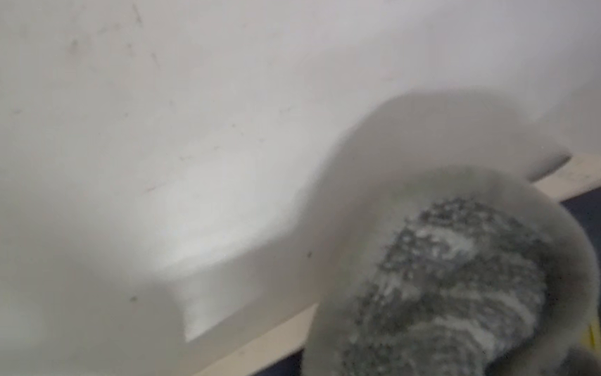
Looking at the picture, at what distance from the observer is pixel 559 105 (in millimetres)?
104

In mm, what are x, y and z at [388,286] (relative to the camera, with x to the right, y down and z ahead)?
(15, 17, 97)

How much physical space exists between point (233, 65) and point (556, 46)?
6.3 cm

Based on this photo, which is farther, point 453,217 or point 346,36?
point 453,217

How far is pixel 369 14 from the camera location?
0.079 m

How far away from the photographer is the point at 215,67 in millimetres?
70

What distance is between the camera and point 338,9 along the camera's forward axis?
76mm

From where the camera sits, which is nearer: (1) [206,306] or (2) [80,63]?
(2) [80,63]

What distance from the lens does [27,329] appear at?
7.0 centimetres

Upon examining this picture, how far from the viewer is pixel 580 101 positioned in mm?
106

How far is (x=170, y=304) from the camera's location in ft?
0.259

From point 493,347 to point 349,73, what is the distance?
5.9 centimetres

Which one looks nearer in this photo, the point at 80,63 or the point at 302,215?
the point at 80,63

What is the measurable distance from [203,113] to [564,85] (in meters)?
0.072

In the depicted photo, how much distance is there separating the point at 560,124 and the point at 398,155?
0.119 feet

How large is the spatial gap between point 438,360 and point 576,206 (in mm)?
42

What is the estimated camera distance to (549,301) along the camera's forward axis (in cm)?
11.3

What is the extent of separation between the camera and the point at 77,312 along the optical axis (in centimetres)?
7.2

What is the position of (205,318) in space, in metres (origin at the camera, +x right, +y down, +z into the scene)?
(-0.017, 0.021, 0.083)

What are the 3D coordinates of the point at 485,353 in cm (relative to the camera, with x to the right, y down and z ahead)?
(3.3, 2.9, 10.4)

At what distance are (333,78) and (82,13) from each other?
0.135ft
